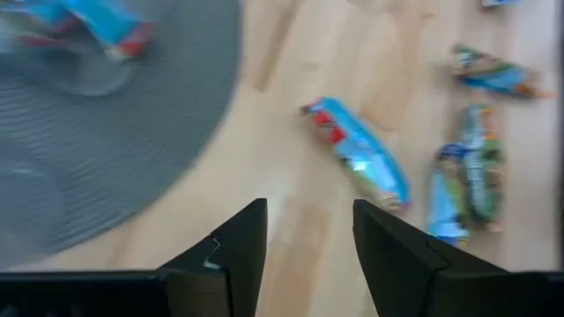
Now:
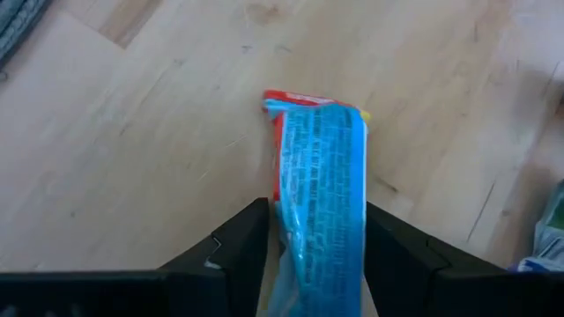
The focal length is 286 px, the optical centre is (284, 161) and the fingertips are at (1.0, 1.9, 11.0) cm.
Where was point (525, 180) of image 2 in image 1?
[448, 117]
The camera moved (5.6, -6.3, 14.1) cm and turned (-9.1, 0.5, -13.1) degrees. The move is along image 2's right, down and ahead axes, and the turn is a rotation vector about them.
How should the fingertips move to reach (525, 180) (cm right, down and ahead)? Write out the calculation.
Match in image 1: (448, 117)
Lens distortion: small
Without the rotation = (448, 117) rotated by (9.1, -0.5, 13.1) degrees = (460, 109)
Disparity in y = 109 - 180 = -71 px
Pixels from centre = 109 - 161 = -52 px
Depth = (focal length · move down - pixels from centre · move ahead) / disparity = (286 · (-6.3) - (-52) · 14.1) / (-71) = (-1801.8 - (-733.2)) / (-71) = -1068.6 / (-71) = 15.1 cm
Right of the camera ≈ 12.9 cm
Down from the camera ≈ 1.0 cm
From the fingertips = (right, down, depth) - fingertips = (12.9, 1.0, 15.1) - (1.0, 1.9, 11.0) = (11.9, -0.9, 4.1) cm
Would closing now pinch that exact spot? no
